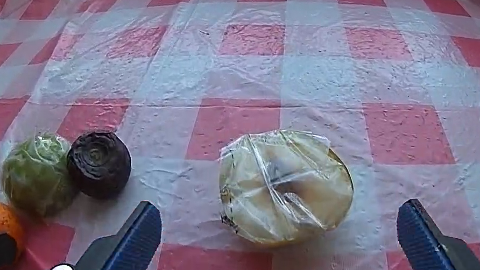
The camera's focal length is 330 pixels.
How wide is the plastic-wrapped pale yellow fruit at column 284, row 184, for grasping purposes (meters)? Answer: Approx. 0.060 m.
